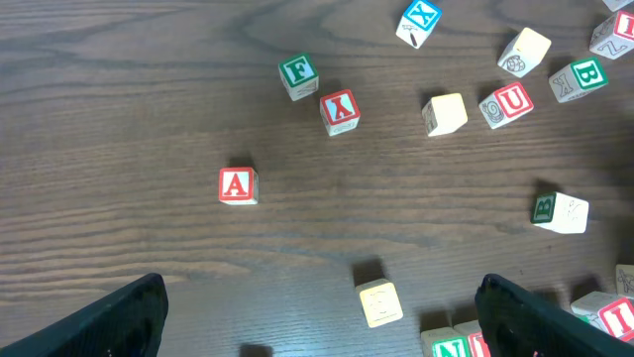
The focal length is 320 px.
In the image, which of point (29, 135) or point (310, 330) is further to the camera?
point (29, 135)

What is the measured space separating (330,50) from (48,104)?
0.988 ft

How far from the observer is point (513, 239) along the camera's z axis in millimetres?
312

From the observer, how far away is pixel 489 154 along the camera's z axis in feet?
1.071

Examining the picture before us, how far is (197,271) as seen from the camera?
0.994ft

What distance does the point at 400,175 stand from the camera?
0.322 metres

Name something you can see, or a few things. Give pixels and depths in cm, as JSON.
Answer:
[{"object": "cube", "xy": [238, 185], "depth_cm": 28.7}]

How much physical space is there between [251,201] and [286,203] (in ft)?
0.120

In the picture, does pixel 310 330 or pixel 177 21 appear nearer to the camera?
pixel 310 330

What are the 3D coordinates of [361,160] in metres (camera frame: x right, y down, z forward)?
(0.042, -0.019, 0.324)

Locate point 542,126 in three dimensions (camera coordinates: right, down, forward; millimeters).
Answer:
(233, -55, 333)

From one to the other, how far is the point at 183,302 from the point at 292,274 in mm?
104

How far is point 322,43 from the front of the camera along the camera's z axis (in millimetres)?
347

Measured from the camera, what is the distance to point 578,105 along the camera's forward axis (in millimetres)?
337

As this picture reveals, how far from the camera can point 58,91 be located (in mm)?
334

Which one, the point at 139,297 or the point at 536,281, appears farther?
the point at 536,281

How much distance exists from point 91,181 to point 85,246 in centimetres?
6.3

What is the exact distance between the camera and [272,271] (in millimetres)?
304
